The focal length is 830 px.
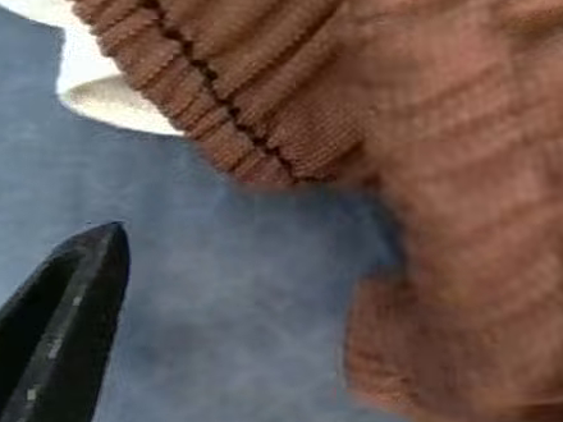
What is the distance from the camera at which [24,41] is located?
0.13 m

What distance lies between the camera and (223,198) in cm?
13.8

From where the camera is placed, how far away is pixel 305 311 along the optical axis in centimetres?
14.1

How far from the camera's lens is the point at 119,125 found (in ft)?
0.44

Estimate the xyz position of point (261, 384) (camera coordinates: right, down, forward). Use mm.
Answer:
(-3, 29, 140)

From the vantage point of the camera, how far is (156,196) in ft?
0.45

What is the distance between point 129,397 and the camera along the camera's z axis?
5.40 inches

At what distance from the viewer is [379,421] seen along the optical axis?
5.66 inches

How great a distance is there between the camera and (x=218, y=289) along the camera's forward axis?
0.14 m

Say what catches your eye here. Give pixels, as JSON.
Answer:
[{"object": "ribbed elastic waistband", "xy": [540, 200]}]
